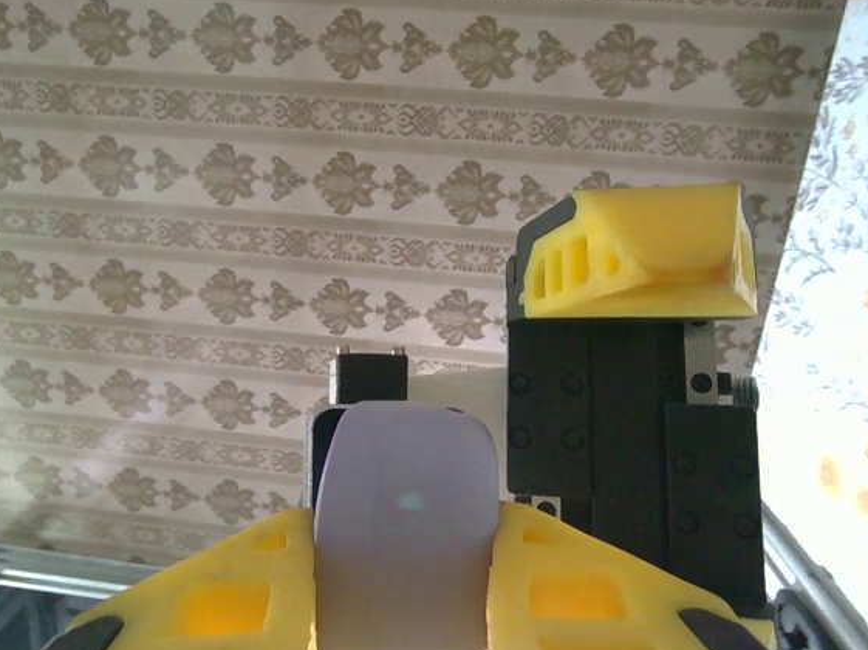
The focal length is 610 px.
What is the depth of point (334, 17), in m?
0.62
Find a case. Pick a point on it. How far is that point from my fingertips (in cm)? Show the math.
Where the fingertips would meet: pixel (398, 542), depth ≈ 9.3 cm
Case: pixel (403, 547), depth ≈ 7.8 cm
Ahead = object depth - fingertip depth = 7.8 - 9.3 = -1.5 cm
Right of the fingertips ≈ 0.0 cm
Down from the fingertips ≈ -0.5 cm
Distance = √(ahead² + right² + down²) = √((-1.5)² + 0.0² + (-0.5)²) = 1.6 cm
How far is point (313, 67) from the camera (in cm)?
63.3
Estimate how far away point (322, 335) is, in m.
0.72
